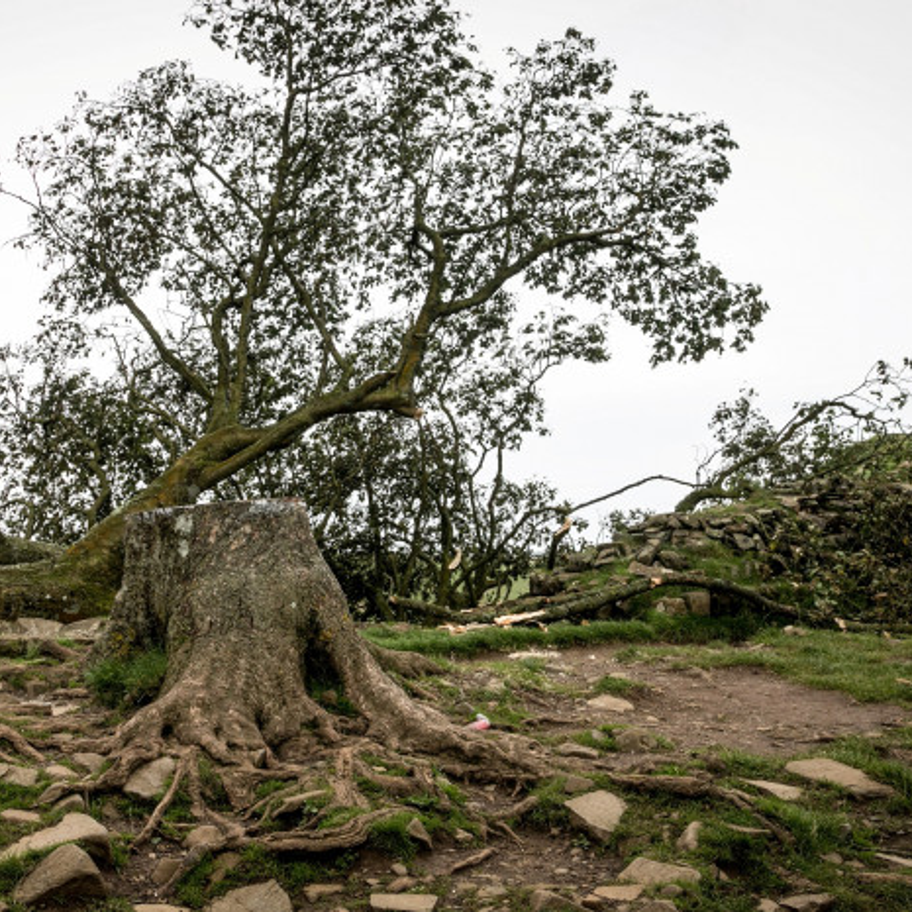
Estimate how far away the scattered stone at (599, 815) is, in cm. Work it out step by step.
Opposite edges: (567, 800), (615, 831)
True span ≈ 32.9 cm
Apparent span = √((615 − 567)² + (831 − 800)²) = 57 px
Focal length ≈ 840 px
Depth = focal length × true span ÷ apparent span = 840 × 32.9 ÷ 57 = 484.8 cm
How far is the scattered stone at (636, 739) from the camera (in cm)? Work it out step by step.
Opposite edges: (614, 739), (659, 739)
True span ≈ 33.1 cm
Apparent span = 659 − 614 = 45 px
Depth = focal length × true span ÷ apparent span = 840 × 33.1 ÷ 45 = 617.9 cm
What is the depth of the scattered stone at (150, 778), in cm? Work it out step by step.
Opposite edges: (123, 792), (176, 760)
True span ≈ 36.9 cm
Apparent span = √((176 − 123)² + (792 − 760)²) = 62 px
Depth = focal length × true span ÷ apparent span = 840 × 36.9 ÷ 62 = 499.9 cm
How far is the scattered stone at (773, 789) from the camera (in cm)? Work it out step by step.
Opposite edges: (742, 781), (804, 793)
True span ≈ 39.2 cm
Apparent span = √((804 − 742)² + (793 − 781)²) = 63 px
Depth = focal length × true span ÷ apparent span = 840 × 39.2 ÷ 63 = 522.7 cm
